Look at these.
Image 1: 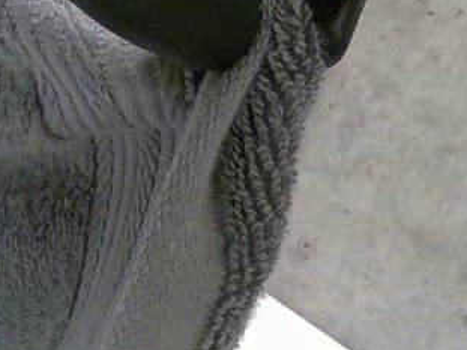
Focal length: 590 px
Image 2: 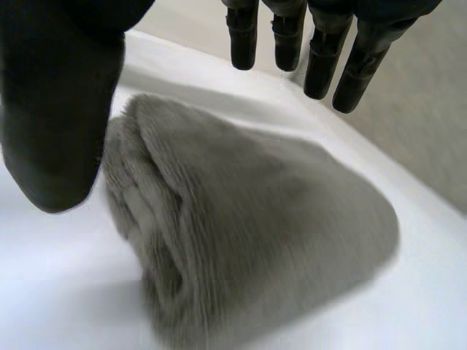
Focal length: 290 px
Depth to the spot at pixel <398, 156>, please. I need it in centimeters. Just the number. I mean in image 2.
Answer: 68.5
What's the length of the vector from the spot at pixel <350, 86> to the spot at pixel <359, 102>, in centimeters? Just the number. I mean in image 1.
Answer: 2.3
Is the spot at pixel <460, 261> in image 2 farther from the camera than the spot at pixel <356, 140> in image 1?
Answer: No
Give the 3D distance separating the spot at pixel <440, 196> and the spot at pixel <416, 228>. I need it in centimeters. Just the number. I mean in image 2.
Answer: 25.8
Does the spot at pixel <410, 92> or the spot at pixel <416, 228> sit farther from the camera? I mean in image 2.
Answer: spot at pixel <410, 92>
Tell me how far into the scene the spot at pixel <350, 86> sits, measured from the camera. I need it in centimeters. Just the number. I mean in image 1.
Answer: 68.9
